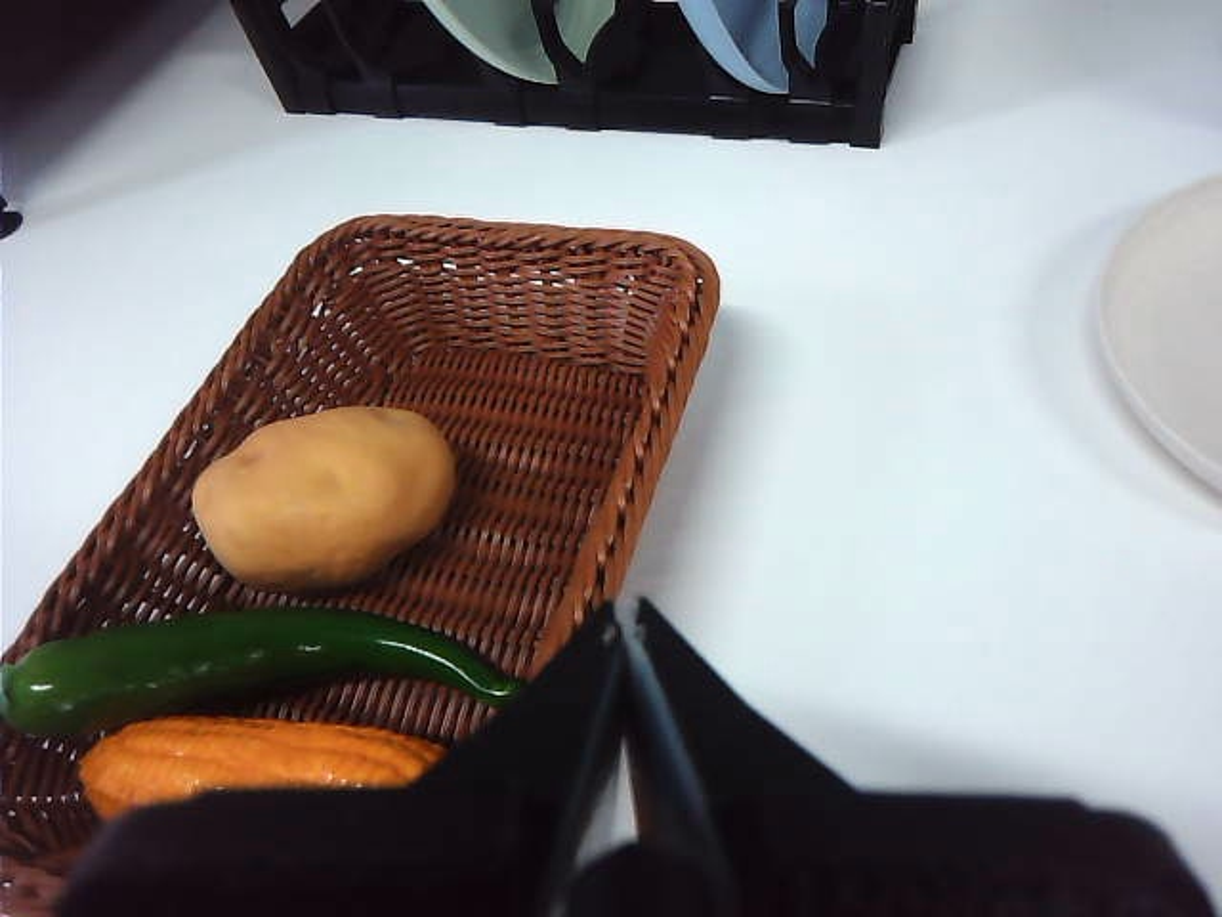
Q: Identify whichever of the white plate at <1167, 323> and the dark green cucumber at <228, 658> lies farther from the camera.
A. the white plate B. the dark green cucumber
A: A
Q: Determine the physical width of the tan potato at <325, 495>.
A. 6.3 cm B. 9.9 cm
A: A
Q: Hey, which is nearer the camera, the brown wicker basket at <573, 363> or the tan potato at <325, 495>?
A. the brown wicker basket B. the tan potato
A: B
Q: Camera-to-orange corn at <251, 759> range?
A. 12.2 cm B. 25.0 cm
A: B
